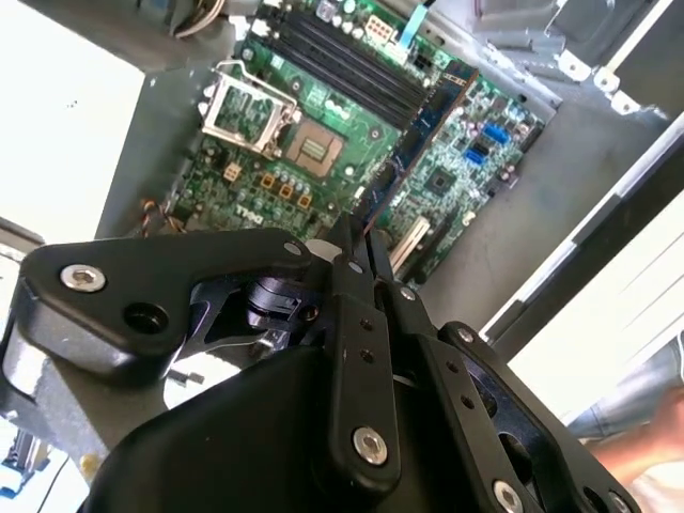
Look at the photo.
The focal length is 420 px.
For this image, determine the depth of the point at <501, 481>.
Around 6.6 centimeters
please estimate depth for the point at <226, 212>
Around 39.3 centimeters
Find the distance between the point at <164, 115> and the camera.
Around 26.3 centimeters
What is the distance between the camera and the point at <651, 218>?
Around 22.0 centimeters
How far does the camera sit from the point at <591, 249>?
Around 23.3 centimeters
